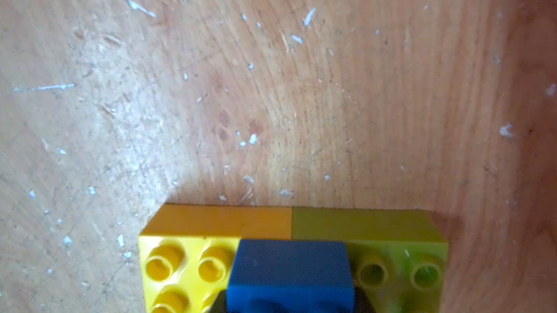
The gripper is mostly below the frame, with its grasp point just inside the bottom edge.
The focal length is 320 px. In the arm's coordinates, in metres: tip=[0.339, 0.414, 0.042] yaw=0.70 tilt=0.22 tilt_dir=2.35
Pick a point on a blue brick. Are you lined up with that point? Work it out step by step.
Blue brick: pixel (289, 266)
Going straight down, the gripper lands at: (295, 250)
Offset right in the image ~ -0.002 m
Offset up in the image ~ 0.021 m (measured parallel to the ground, though from here the point appears below the landing spot)
Image right, in the arm's axes = (cos(yaw), sin(yaw)) = (cos(0.70), sin(0.70)) = (0.765, 0.644)
Image up, in the arm's axes = (-sin(yaw), cos(yaw)) = (-0.644, 0.765)
Move = offset right * image right + offset up * image up = -0.002 * (0.765, 0.644) + 0.021 * (-0.644, 0.765) = (-0.015, 0.015) m
New position = tip + move = (0.339, 0.414) + (-0.015, 0.015) = (0.324, 0.429) m
Length of the move = sqrt((-0.015)**2 + 0.015**2) = 0.021 m
Lined up (within 0.02 m)? 0.021 >= 0.02, so no
